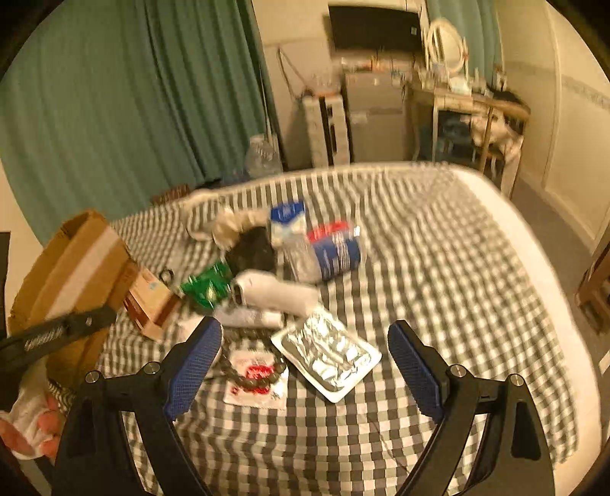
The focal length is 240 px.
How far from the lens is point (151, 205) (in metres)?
1.327

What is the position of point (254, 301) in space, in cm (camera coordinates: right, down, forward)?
(-5.7, 5.2, 25.8)

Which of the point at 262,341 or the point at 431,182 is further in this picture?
the point at 431,182

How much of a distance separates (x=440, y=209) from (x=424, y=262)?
11.5cm

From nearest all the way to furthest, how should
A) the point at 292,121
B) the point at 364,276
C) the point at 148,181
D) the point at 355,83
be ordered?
the point at 364,276 → the point at 355,83 → the point at 148,181 → the point at 292,121

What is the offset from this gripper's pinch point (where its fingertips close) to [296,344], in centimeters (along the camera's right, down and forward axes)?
(-1.0, 5.6, 10.3)

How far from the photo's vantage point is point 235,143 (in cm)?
184.0

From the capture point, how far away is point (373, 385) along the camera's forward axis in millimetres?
187

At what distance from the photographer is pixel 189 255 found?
0.364 meters

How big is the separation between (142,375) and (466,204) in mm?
428

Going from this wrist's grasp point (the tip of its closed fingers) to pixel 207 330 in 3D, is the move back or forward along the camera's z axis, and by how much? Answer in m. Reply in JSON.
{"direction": "back", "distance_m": 0.037}

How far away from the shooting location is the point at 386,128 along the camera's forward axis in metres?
1.372

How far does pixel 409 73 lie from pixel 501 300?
194.6cm

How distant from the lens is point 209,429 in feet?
0.566

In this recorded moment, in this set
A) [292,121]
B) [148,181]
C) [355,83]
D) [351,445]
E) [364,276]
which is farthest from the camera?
[292,121]

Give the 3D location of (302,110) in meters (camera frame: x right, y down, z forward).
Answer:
(-0.015, -1.017, 1.432)

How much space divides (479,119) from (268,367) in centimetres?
159.5

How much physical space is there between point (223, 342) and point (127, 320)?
0.648 ft

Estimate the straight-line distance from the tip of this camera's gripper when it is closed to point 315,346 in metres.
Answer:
0.114

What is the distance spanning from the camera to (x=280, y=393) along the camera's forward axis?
19.8 centimetres

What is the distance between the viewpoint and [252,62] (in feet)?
4.437

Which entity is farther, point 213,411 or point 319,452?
point 213,411

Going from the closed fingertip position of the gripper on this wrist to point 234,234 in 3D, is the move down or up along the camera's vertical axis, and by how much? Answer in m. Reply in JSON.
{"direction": "up", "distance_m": 0.068}

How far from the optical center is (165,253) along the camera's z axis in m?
0.382

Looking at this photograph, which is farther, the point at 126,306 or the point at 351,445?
the point at 126,306

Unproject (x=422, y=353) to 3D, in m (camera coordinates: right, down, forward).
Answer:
(0.045, 0.038, 0.077)

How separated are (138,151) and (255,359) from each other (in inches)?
67.15
